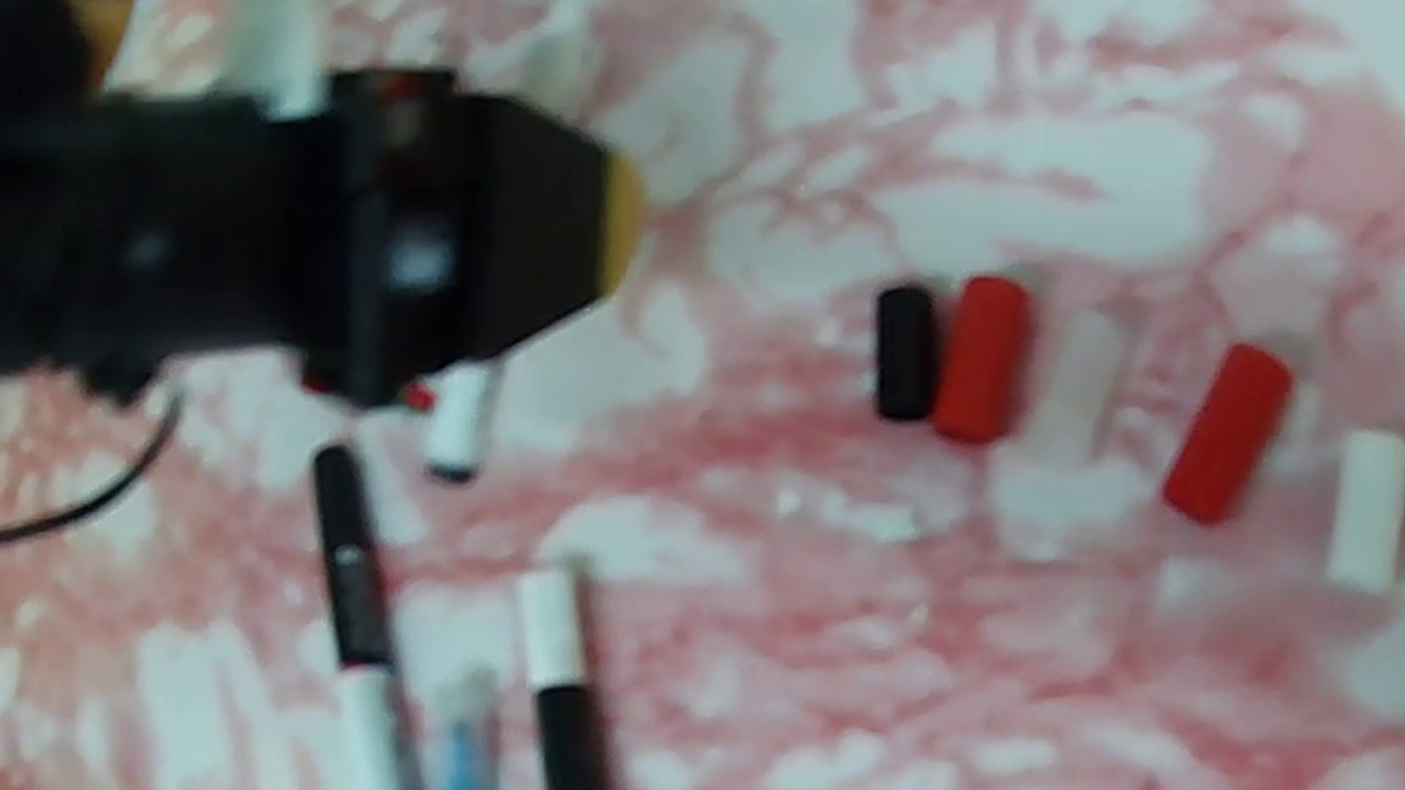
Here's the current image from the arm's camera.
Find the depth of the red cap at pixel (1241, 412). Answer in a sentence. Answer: The image puts the red cap at pixel (1241, 412) at a depth of 8.4 inches.
